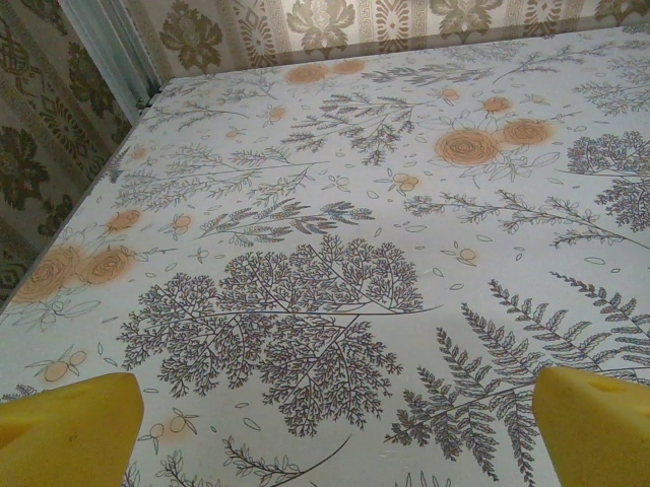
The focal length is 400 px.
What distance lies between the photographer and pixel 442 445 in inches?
5.83

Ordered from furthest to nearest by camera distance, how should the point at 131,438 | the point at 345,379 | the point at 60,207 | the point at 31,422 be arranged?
the point at 60,207
the point at 345,379
the point at 131,438
the point at 31,422

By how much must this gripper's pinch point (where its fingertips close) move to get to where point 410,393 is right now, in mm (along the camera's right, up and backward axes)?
(32, -27, -69)

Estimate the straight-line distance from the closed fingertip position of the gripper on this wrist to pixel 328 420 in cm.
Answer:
7.7

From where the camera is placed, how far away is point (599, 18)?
1.217 feet

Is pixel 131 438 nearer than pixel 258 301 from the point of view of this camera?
Yes

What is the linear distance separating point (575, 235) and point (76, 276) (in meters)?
0.28

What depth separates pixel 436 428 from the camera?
0.500ft

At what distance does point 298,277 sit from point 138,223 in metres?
0.13

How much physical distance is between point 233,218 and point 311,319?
94 millimetres

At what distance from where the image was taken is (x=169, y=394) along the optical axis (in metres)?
0.18

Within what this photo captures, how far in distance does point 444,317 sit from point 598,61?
0.881ft

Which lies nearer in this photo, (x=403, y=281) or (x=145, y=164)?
(x=403, y=281)

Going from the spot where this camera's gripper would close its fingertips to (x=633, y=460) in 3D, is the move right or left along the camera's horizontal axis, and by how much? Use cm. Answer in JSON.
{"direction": "right", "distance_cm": 4.8}

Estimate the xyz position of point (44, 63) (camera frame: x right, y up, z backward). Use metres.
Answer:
(-0.253, 0.161, -0.348)

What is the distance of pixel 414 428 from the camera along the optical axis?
6.05 inches

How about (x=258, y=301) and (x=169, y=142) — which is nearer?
(x=258, y=301)

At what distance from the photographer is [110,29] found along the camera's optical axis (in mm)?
395

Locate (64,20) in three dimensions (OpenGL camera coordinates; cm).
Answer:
(-24.9, 21.1, -37.0)

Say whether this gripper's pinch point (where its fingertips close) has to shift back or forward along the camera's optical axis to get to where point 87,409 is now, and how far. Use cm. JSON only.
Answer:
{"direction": "back", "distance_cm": 1.8}

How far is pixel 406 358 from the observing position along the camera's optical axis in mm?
173

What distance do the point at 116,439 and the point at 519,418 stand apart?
0.453 ft

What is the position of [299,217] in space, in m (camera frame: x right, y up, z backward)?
(-0.018, 0.016, -0.243)

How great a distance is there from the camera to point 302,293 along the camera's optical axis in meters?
0.20

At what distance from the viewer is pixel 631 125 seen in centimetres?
25.1

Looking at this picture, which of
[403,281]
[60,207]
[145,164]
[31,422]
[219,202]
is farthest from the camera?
[60,207]

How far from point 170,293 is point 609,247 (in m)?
0.23
